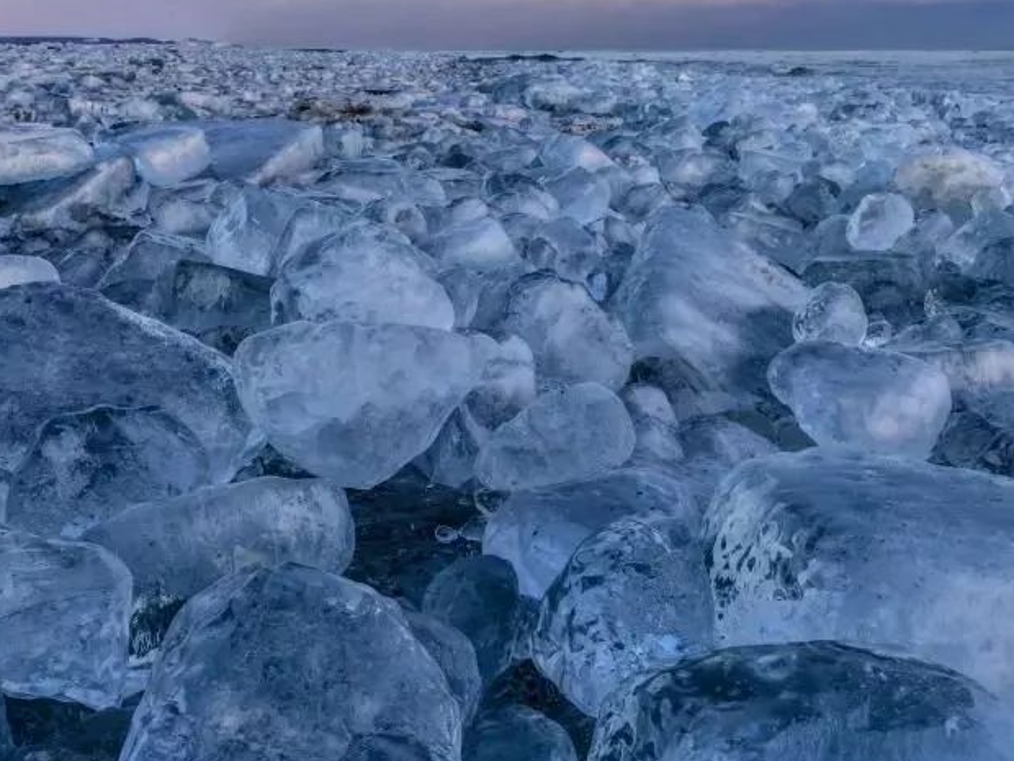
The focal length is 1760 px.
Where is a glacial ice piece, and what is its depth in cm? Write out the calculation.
Pixel: (228, 535)
Opposite edges: (84, 539), (349, 516)
Size in pixels = sqrt((349 - 84)**2 + (539 - 516)**2) = 266 px
Actual size ~ 25.0 cm
Distance from the camera = focal length * actual size / size in pixels = 1760 * 25.0 / 266 = 165.4 cm
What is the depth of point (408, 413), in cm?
192.6
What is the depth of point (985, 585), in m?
1.456
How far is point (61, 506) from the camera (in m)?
1.714
